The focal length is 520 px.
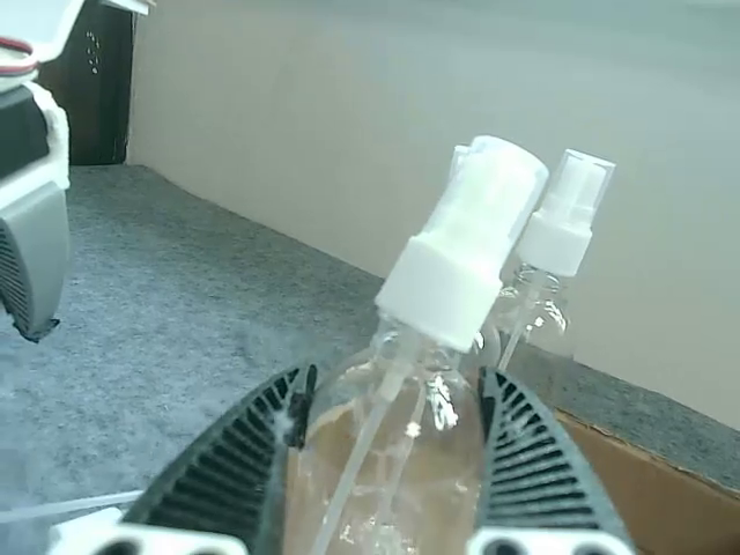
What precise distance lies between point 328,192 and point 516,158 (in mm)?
386

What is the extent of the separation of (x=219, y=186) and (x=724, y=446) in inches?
19.47

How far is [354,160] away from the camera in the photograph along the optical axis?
460 mm

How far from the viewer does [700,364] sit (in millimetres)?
341

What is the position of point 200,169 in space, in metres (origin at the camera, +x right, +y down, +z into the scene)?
(-0.198, -0.119, 0.570)

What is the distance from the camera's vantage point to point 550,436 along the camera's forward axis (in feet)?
0.314

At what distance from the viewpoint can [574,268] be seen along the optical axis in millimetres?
186

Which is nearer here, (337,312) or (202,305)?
(202,305)

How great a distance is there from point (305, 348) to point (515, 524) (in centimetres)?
24.4

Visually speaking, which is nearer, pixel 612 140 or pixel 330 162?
pixel 612 140

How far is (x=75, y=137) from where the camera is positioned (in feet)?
1.950

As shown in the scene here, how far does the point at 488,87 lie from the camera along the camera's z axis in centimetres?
38.6

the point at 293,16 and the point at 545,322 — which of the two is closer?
the point at 545,322

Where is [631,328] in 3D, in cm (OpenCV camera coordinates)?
(17.1, 3.5, 36.0)

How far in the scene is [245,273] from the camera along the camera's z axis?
1.318 feet

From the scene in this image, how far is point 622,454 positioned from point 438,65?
1.014 ft

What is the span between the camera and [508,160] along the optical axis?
106 millimetres

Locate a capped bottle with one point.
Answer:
(400, 486)
